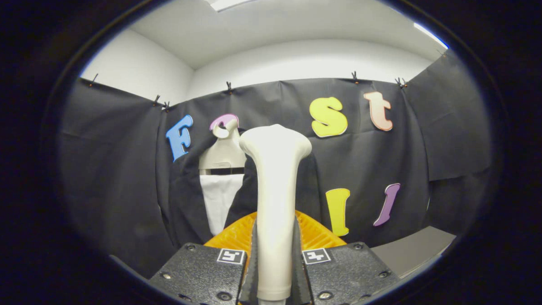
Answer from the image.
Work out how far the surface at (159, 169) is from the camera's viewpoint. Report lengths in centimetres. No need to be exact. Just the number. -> 75
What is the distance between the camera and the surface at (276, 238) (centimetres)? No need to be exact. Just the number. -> 9
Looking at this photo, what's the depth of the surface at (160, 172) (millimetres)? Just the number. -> 747
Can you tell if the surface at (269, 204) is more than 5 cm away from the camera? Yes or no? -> yes
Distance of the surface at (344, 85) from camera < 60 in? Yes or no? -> yes
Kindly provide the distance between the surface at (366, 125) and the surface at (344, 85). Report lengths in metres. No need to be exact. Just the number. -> 0.31
